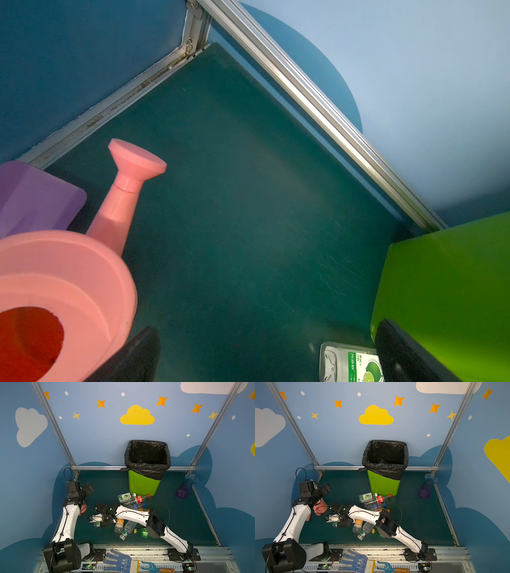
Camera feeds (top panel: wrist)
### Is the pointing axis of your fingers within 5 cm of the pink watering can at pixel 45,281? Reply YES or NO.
NO.

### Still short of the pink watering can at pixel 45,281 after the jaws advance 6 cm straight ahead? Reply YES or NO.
NO.

